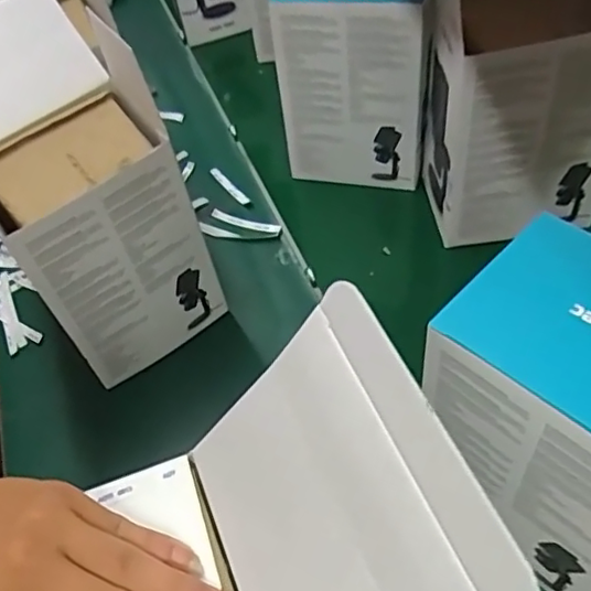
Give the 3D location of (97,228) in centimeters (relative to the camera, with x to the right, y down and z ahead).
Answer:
(-15.7, -5.3, 50.1)

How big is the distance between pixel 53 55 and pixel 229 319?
30.2 cm

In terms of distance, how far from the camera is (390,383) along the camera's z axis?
9.53 inches

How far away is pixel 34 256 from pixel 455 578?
1.267 feet

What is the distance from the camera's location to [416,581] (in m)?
0.231

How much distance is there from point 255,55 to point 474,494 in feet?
2.954

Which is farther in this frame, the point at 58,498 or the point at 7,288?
the point at 7,288

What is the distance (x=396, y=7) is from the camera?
23.54 inches

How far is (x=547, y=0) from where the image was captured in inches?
22.85

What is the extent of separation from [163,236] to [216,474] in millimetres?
278

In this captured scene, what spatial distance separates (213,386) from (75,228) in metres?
0.231

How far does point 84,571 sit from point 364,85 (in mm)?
545

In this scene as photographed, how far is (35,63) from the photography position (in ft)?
1.804

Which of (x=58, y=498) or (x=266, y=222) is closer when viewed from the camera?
(x=58, y=498)

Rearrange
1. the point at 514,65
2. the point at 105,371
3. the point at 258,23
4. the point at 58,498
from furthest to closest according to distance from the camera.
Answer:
the point at 258,23
the point at 105,371
the point at 514,65
the point at 58,498

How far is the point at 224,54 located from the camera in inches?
40.88

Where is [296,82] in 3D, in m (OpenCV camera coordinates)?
(0.000, -0.230, 0.700)

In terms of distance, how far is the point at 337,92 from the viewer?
68.8 centimetres

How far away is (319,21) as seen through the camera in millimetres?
630

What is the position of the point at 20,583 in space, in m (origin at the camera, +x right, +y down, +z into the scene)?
(-0.110, 0.115, 0.252)

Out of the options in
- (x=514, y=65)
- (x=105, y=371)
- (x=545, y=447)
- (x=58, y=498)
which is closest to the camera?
(x=58, y=498)

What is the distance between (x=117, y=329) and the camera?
1.939 feet

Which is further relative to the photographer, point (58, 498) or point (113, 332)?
point (113, 332)
